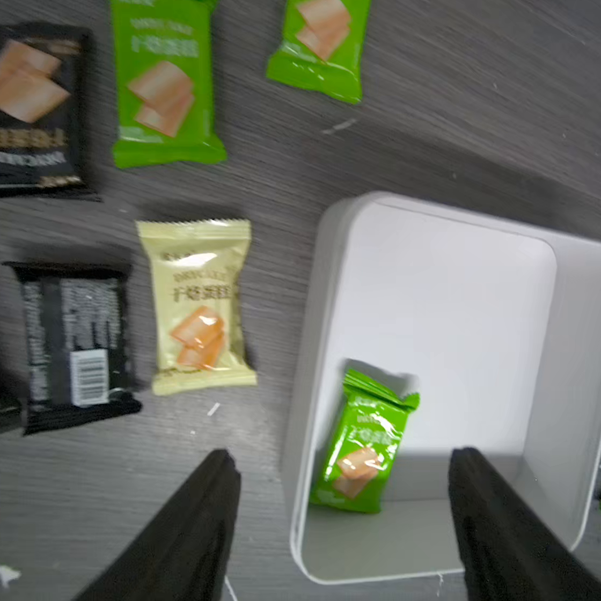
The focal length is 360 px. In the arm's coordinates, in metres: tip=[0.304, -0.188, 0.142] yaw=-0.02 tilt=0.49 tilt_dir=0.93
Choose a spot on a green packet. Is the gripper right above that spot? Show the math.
Green packet: pixel (161, 7)
Going straight down, the gripper lands at: (268, 344)
Gap right in the picture ≈ -0.050 m
Gap up in the picture ≈ 0.163 m
Picture right, in the arm's axes = (cos(yaw), sin(yaw)) = (cos(-0.02), sin(-0.02)) = (1.000, -0.020)
Picture up, in the arm's axes = (-sin(yaw), cos(yaw)) = (0.020, 1.000)
Move = gap right × picture right + gap up × picture up = -0.050 × (1.000, -0.020) + 0.163 × (0.020, 1.000) = (-0.047, 0.164) m
Goal = tip + move = (0.304, -0.188) + (-0.047, 0.164) = (0.257, -0.024) m
Distance to move = √((-0.047)² + 0.164²) = 0.171 m
Lined up (within 0.02 m)? 0.171 ≥ 0.02, so no
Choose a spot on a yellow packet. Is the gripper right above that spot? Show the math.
Yellow packet: pixel (196, 253)
Going straight down, the gripper lands at: (268, 344)
Gap right in the picture ≈ -0.038 m
Gap up in the picture ≈ 0.052 m
Picture right, in the arm's axes = (cos(yaw), sin(yaw)) = (cos(-0.02), sin(-0.02)) = (1.000, -0.020)
Picture up, in the arm's axes = (-sin(yaw), cos(yaw)) = (0.020, 1.000)
Move = gap right × picture right + gap up × picture up = -0.038 × (1.000, -0.020) + 0.052 × (0.020, 1.000) = (-0.037, 0.053) m
Goal = tip + move = (0.304, -0.188) + (-0.037, 0.053) = (0.267, -0.135) m
Distance to move = √((-0.037)² + 0.053²) = 0.065 m
Lined up (within 0.02 m)? 0.065 ≥ 0.02, so no
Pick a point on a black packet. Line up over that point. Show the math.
Black packet: pixel (21, 63)
Going straight down, the gripper lands at: (268, 344)
Gap right in the picture ≈ -0.109 m
Gap up in the picture ≈ 0.133 m
Picture right, in the arm's axes = (cos(yaw), sin(yaw)) = (cos(-0.02), sin(-0.02)) = (1.000, -0.020)
Picture up, in the arm's axes = (-sin(yaw), cos(yaw)) = (0.020, 1.000)
Move = gap right × picture right + gap up × picture up = -0.109 × (1.000, -0.020) + 0.133 × (0.020, 1.000) = (-0.106, 0.135) m
Goal = tip + move = (0.304, -0.188) + (-0.106, 0.135) = (0.198, -0.053) m
Distance to move = √((-0.106)² + 0.135²) = 0.172 m
Lined up before moving (within 0.02 m)? 0.172 ≥ 0.02, so no
